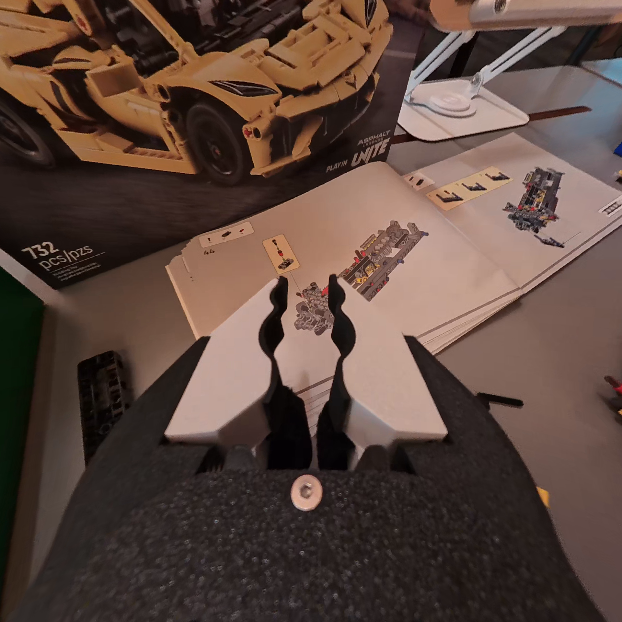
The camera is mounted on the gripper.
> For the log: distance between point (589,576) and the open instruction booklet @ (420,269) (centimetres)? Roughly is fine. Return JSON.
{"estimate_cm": 22}
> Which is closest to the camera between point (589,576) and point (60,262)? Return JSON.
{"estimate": "point (589,576)"}
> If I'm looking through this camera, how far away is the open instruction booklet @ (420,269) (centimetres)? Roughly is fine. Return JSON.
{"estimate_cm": 24}
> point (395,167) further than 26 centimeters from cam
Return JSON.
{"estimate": true}
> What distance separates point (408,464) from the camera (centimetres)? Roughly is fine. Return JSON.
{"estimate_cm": 6}
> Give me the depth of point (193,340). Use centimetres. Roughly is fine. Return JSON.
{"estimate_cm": 21}
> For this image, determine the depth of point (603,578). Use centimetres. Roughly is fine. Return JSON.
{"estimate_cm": 15}
